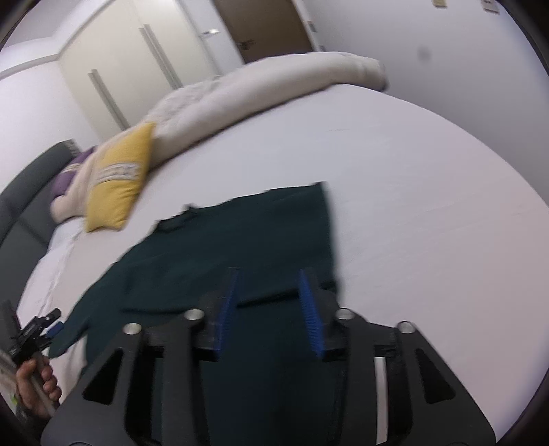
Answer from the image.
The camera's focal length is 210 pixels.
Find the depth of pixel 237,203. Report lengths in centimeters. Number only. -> 31.8
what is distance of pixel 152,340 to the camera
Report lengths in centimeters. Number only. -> 6.2
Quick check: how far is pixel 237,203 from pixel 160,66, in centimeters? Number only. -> 236.0
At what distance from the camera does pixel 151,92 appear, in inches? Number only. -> 69.2
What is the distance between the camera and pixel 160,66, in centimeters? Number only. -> 162.0
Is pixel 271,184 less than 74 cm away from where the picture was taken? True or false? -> true
